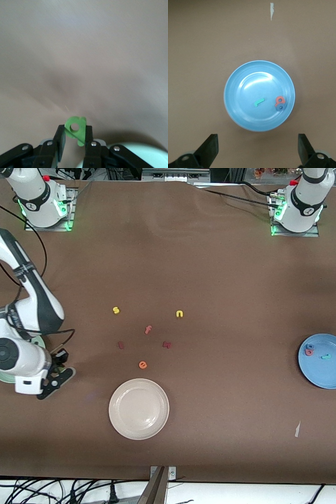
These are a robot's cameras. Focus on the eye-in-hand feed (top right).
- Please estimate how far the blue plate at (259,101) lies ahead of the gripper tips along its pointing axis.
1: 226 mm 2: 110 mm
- 1
